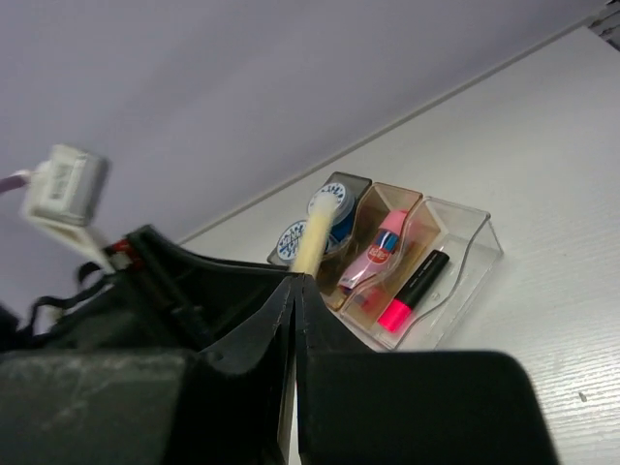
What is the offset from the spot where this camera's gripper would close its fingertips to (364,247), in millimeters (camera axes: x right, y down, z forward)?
(74, -3, 348)

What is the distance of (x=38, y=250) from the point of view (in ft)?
2.92

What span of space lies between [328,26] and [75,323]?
0.52 m

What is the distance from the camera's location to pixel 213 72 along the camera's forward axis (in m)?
0.61

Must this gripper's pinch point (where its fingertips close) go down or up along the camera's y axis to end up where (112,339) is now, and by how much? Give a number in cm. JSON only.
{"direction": "down", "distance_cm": 3.9}

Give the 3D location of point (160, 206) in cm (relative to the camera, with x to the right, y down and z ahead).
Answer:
(-33.2, -6.2, 83.8)

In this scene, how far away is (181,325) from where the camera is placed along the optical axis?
0.21 metres

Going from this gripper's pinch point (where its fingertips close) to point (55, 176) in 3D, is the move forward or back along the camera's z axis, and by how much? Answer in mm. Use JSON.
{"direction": "forward", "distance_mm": 45}

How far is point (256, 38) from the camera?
572 mm

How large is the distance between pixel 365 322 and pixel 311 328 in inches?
13.50

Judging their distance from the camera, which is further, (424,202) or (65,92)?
(65,92)

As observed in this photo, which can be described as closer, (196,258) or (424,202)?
(196,258)

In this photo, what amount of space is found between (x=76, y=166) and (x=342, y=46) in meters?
0.49

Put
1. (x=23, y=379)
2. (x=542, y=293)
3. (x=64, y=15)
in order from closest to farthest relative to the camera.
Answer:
(x=23, y=379) → (x=542, y=293) → (x=64, y=15)

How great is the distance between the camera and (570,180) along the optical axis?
0.39m

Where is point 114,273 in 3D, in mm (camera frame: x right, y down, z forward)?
(-107, 21, 207)

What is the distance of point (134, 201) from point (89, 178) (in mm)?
681

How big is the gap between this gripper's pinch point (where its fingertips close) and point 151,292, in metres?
0.11

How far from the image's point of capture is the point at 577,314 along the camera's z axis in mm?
317

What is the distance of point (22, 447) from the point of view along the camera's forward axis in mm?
29

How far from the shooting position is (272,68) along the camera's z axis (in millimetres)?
607

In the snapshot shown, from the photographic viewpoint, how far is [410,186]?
52.9cm

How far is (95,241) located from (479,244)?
0.36m

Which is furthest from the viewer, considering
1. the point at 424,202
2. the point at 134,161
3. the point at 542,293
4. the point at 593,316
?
the point at 134,161

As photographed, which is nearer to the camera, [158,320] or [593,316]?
[158,320]

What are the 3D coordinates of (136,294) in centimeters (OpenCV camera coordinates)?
(-9.6, 3.2, 20.8)

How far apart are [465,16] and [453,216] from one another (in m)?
0.34
